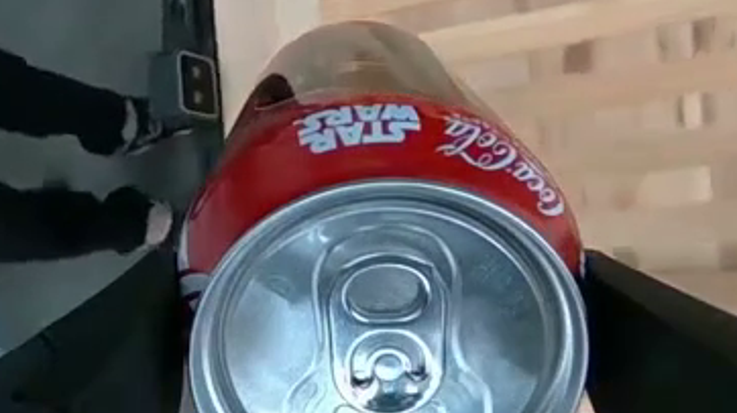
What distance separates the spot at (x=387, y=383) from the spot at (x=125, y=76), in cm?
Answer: 46.5 cm
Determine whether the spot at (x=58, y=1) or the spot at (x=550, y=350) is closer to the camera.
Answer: the spot at (x=550, y=350)
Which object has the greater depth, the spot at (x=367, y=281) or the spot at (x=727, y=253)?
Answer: the spot at (x=727, y=253)
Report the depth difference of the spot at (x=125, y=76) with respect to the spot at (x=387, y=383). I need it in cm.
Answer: 40.4 cm
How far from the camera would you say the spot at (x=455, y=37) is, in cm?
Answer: 27.0 cm
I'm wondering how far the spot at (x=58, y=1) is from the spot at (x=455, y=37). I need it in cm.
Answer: 42.0 cm
